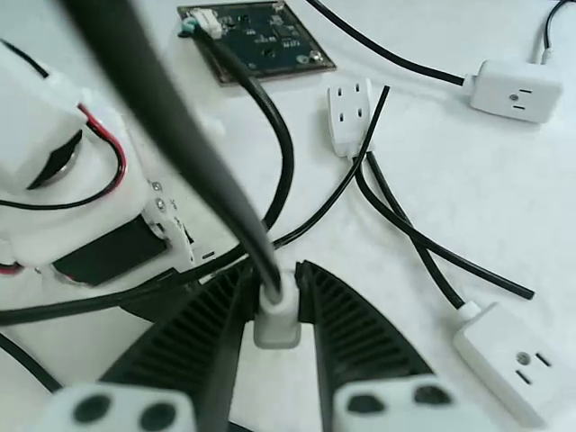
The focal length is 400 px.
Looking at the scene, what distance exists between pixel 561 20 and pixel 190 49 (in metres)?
0.299

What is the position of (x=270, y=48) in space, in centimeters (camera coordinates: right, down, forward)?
(-2.1, -13.3, 32.2)

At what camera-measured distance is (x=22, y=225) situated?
12.1 cm

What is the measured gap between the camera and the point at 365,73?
306mm

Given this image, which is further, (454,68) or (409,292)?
(454,68)

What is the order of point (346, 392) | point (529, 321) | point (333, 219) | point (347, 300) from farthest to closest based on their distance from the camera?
point (333, 219)
point (529, 321)
point (347, 300)
point (346, 392)

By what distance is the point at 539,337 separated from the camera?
6.80 inches

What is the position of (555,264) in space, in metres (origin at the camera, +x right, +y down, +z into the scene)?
(0.134, 0.025, 0.210)

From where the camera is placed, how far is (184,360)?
8.7 centimetres

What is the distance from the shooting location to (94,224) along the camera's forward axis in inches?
5.21

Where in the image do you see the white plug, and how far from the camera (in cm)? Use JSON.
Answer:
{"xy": [274, 327], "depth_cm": 12.6}

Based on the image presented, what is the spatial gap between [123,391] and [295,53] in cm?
29.2

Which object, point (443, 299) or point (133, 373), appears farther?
point (443, 299)

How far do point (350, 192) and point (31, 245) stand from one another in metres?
0.169

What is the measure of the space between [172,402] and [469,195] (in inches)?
8.29

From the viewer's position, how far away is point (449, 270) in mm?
214

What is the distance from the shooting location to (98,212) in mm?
131

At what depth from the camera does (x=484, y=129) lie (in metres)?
0.264
